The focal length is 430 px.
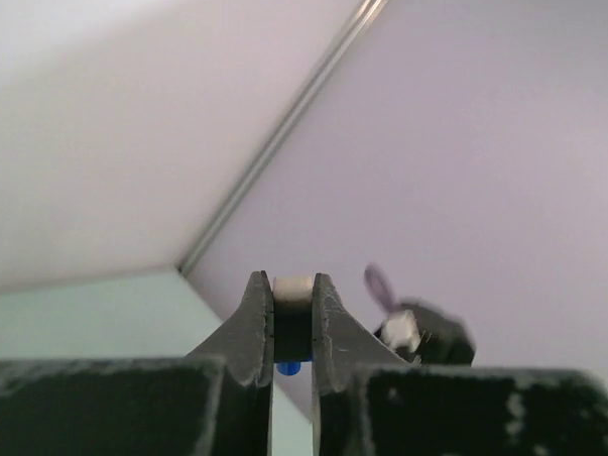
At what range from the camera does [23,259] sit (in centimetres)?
61.1

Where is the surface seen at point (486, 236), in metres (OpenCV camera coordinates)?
(0.314, 0.015, 0.743)

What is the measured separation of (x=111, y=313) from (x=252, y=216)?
0.339 m

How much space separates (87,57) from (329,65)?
0.474 m

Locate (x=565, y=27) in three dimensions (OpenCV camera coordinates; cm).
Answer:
(41.9, -32.1, 69.1)

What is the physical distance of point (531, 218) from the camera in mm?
716

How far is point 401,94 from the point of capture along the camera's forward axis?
795 millimetres

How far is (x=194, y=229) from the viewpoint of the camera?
0.917 m

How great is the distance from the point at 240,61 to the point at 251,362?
2.163 ft

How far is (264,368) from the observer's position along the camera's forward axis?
7.4 cm

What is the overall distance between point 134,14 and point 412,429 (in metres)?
0.555

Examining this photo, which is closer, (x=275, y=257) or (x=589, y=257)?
(x=589, y=257)

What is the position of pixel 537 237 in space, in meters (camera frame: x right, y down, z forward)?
(0.387, 0.016, 0.713)

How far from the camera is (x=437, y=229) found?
0.775m

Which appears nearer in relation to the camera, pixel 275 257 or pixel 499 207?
pixel 499 207

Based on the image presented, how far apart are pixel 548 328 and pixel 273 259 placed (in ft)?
1.689

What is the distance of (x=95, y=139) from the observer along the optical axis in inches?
22.15

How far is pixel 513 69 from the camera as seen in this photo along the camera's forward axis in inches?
28.41

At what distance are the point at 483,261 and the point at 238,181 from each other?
0.500 metres

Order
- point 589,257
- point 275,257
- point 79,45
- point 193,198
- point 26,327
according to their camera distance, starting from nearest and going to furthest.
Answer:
point 79,45 < point 26,327 < point 589,257 < point 193,198 < point 275,257

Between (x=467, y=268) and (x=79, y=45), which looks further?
(x=467, y=268)

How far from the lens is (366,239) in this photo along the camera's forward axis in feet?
2.712

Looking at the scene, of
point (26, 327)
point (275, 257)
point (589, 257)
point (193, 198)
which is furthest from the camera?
point (275, 257)
